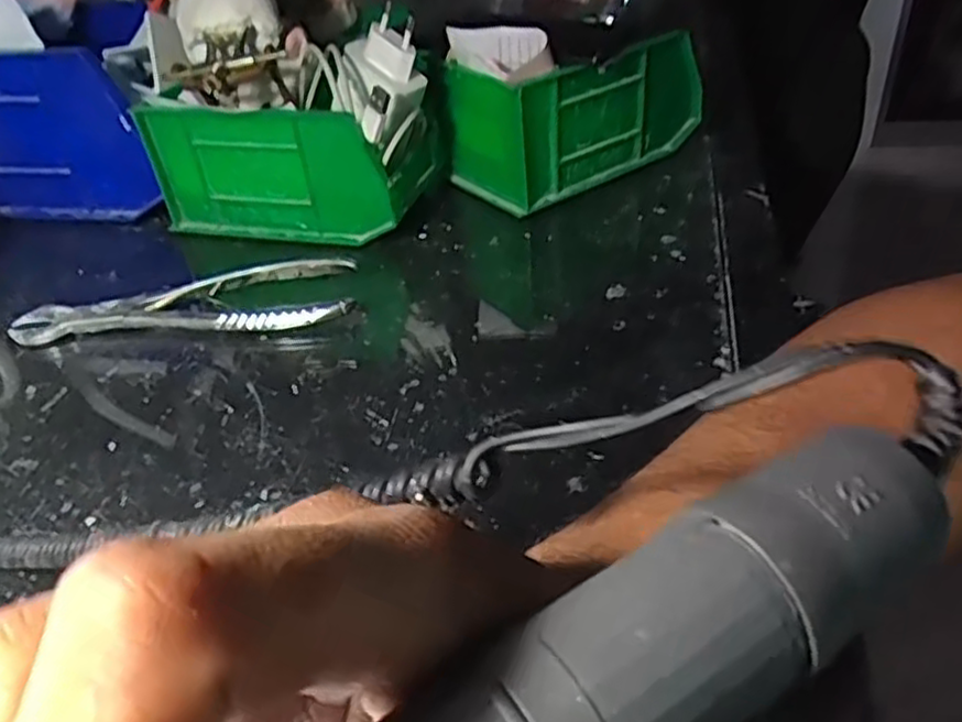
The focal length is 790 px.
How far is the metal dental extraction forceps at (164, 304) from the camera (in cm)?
44.7
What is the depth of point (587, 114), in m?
0.505
